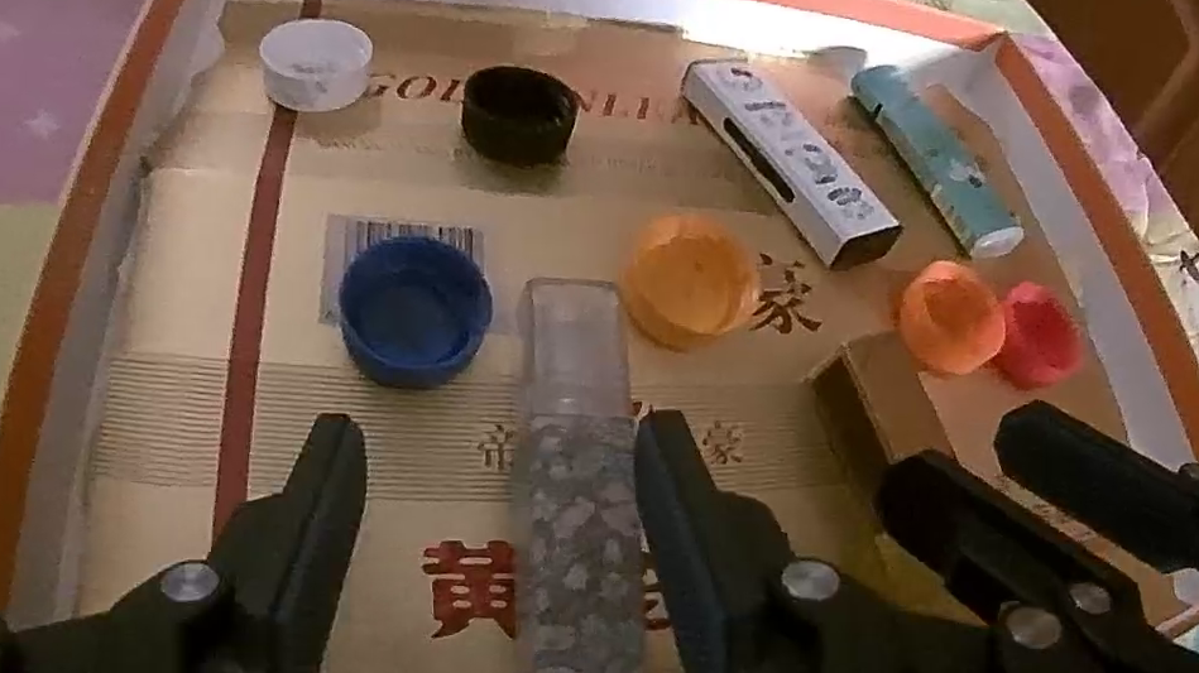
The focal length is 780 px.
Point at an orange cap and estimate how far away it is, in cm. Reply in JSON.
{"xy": [692, 282], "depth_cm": 17.0}
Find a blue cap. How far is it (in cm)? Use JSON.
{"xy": [412, 298], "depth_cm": 15.2}
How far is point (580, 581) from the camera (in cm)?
11.9
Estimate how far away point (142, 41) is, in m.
0.173
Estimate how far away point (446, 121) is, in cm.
20.5
